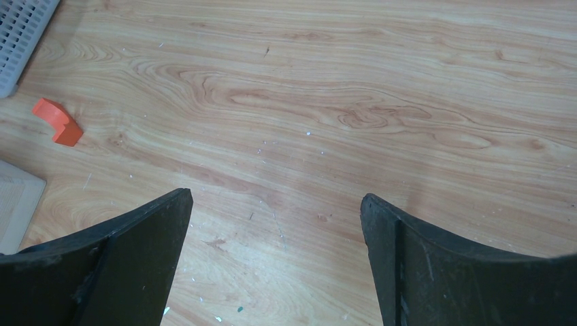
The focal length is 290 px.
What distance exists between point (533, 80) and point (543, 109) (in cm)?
2.6

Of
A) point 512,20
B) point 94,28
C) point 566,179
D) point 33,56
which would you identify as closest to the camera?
point 566,179

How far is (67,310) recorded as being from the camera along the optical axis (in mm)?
67

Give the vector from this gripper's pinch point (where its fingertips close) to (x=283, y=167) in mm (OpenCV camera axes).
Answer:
(4, -12, 143)

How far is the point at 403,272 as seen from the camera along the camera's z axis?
3.69 inches

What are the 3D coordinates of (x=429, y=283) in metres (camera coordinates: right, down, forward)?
(0.038, 0.032, 0.077)

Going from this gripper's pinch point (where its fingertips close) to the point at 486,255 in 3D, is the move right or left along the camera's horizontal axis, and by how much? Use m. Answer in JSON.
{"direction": "right", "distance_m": 0.053}

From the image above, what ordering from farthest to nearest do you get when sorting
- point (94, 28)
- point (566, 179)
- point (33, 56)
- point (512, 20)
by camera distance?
point (33, 56)
point (94, 28)
point (512, 20)
point (566, 179)

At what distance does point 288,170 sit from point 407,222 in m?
0.196

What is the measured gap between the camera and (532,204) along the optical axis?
0.223 meters

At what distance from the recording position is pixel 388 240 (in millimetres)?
106

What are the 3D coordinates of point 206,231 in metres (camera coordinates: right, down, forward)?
(-0.082, 0.073, 0.304)

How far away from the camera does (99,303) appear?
0.077m

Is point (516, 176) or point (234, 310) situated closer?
point (516, 176)

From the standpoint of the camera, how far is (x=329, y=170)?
0.277m

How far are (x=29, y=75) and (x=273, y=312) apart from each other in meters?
0.513

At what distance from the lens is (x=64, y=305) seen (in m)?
0.066

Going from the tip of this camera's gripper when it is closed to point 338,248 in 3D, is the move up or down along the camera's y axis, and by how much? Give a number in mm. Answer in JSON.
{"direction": "down", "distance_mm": 60}

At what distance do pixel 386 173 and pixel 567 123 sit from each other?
0.141m

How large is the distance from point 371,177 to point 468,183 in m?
0.078

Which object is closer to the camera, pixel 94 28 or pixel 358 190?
pixel 358 190

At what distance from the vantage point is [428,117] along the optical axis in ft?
0.851

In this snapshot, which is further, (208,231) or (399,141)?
(208,231)

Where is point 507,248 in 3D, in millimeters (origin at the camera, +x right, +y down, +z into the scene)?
(170, 67, 222)

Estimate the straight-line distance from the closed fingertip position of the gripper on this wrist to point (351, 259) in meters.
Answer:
0.141

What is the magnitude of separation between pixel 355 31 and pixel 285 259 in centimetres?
23.8

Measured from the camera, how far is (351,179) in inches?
10.59
